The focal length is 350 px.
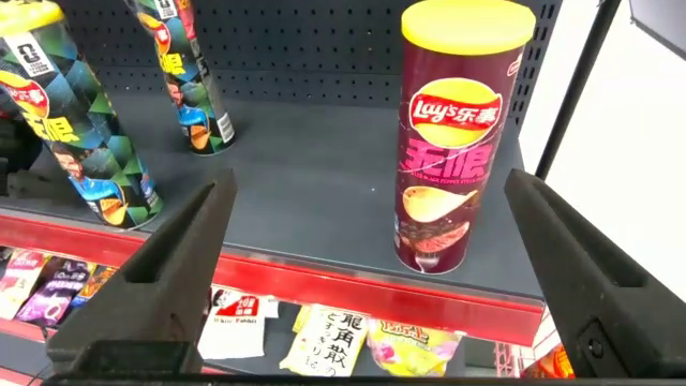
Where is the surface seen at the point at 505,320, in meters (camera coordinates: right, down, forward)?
(0.140, 0.108, 0.299)

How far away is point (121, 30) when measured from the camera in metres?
0.557

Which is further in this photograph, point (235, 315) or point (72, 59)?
point (235, 315)

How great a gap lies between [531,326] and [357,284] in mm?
150

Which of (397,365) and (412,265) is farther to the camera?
(397,365)

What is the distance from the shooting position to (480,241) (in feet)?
1.085

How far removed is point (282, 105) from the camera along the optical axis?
1.839 ft

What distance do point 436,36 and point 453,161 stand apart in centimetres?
7.5

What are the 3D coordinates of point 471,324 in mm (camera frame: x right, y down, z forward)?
(114, 115, 308)

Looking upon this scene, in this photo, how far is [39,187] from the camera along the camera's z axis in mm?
439

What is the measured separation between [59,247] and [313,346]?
1.427 feet

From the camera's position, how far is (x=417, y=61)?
18.4 cm

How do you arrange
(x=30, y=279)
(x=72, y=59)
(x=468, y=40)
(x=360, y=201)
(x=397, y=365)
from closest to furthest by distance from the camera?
(x=468, y=40) → (x=72, y=59) → (x=360, y=201) → (x=397, y=365) → (x=30, y=279)

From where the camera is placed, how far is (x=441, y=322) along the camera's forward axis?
1.033 feet

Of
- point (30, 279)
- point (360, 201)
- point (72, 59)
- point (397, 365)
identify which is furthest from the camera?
point (30, 279)

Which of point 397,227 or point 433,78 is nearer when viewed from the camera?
point 433,78

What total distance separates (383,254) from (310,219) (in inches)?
3.44

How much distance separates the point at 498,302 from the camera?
295mm

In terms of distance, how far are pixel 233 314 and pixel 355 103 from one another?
47.5 cm

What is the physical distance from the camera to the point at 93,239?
0.383 m

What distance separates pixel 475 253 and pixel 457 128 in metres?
0.163

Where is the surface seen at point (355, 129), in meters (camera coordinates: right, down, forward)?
(0.021, -0.091, 0.499)

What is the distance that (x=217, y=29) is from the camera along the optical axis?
0.518 m
